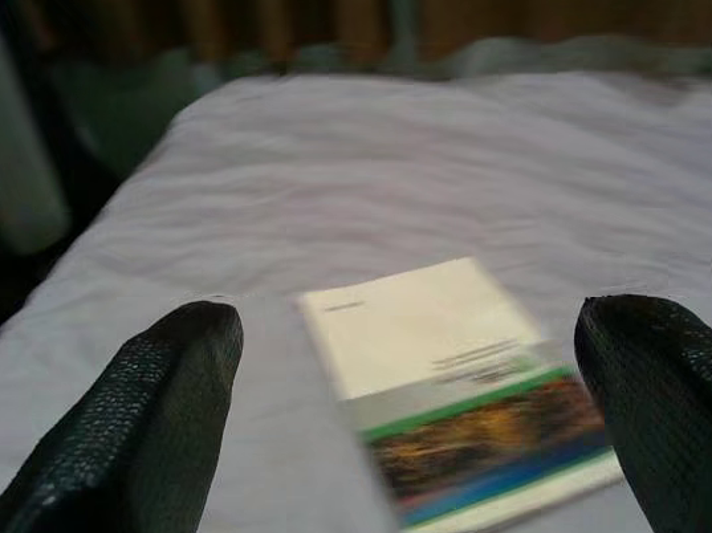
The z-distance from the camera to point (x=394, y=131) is 861 mm.
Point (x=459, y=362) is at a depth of 458 mm.
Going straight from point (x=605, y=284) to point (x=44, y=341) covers 549 mm.
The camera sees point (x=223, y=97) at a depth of 981 mm.
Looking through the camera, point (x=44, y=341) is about 511 mm away.
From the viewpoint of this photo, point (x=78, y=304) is 554 mm away.
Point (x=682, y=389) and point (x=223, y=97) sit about 1009 mm from each other.
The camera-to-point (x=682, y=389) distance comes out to 66 mm.
